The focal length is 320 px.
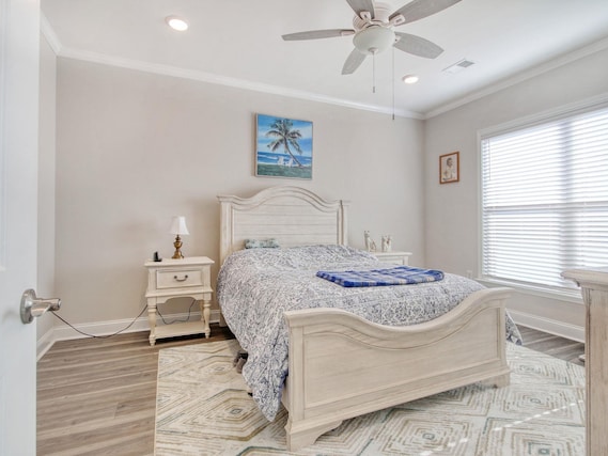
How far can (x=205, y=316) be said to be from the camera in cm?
303

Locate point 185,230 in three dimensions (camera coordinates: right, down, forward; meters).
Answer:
(-1.13, 0.02, 3.08)

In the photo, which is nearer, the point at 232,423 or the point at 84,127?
the point at 232,423

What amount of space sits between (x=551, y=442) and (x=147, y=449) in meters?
1.98

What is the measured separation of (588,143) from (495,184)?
96 cm

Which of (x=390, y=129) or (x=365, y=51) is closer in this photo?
(x=365, y=51)

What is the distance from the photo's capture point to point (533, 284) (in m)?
3.36

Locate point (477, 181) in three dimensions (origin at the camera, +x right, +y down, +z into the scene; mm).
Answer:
(2178, -589, 3963)

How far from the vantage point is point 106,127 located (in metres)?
3.13

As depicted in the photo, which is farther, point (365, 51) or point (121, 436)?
point (365, 51)

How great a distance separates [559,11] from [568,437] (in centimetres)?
288

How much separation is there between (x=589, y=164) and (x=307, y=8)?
288 cm

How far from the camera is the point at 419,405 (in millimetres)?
1904

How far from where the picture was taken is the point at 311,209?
3.82 meters

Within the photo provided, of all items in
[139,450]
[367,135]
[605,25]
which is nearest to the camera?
[139,450]

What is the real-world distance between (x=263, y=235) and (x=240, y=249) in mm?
294

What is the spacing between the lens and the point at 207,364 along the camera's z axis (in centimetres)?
247

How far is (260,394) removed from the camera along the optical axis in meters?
1.56

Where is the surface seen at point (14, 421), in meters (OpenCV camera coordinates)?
(-0.51, 0.34, 0.57)

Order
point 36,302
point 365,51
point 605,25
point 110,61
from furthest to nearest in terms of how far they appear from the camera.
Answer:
1. point 110,61
2. point 605,25
3. point 365,51
4. point 36,302

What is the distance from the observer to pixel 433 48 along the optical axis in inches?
87.2

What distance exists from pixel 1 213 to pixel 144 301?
3052 millimetres

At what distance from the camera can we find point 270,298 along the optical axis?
1.91 meters
